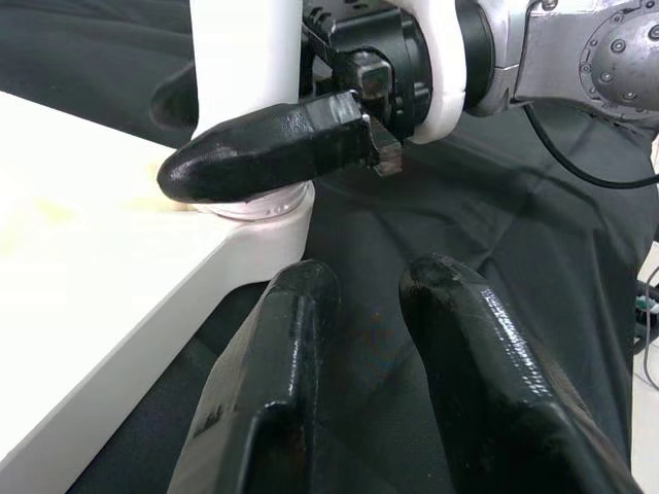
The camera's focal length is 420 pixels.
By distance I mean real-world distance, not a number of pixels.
Operator: What distance separates pixel [265, 386] from pixel [571, 315]?
Robot: Approx. 0.181 meters.
Operator: depth from camera for pixel [571, 315]
Robot: Approx. 0.193 meters.
Operator: Between pixel [333, 149] and pixel [62, 390], what's closest to the camera?
Robot: Pixel [62, 390].
Operator: Of pixel [265, 386] and pixel [626, 41], which sits deeper in the scene?
Robot: Pixel [626, 41].
Operator: Which object lies further away from the lens, pixel [373, 68] or pixel [556, 371]?
Robot: Pixel [373, 68].
Operator: Pixel [62, 390] is how far from pixel [626, 41]?
Robot: Approx. 0.215 meters.
